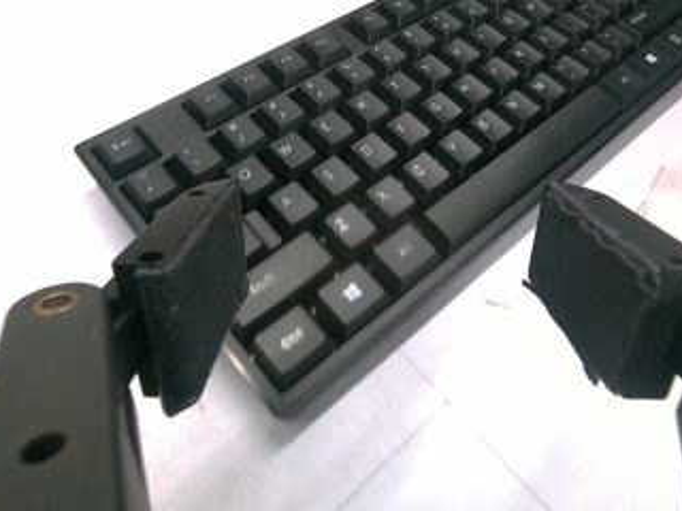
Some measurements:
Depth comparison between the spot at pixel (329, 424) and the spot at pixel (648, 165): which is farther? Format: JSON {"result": "spot at pixel (648, 165)"}
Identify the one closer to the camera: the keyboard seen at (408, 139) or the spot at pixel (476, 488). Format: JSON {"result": "spot at pixel (476, 488)"}
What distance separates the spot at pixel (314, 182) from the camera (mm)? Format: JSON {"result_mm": 167}
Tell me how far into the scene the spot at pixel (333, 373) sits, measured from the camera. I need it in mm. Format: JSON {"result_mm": 139}
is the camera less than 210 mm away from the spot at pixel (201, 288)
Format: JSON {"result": true}
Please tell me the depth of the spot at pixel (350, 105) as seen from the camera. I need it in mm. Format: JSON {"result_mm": 184}
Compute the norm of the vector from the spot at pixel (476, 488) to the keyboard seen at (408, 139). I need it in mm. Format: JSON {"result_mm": 122}
